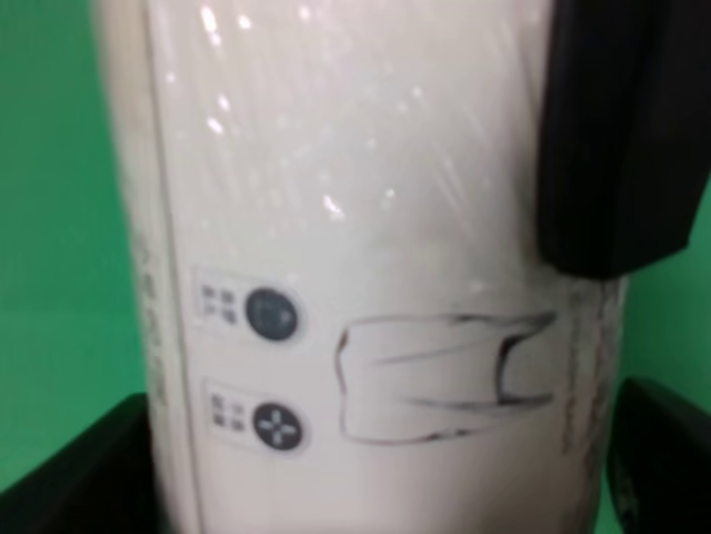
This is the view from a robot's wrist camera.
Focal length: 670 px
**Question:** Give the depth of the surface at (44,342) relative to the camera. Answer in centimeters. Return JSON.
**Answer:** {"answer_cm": 34.6}

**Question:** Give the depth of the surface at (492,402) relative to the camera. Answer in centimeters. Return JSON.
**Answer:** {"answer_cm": 7.7}

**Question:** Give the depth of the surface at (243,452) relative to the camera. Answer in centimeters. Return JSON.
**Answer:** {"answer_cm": 8.0}

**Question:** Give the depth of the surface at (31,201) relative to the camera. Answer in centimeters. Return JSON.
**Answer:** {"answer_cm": 31.7}

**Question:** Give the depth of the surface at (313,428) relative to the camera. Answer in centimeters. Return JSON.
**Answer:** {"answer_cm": 7.7}

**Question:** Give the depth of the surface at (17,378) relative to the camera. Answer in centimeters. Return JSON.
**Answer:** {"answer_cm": 34.1}

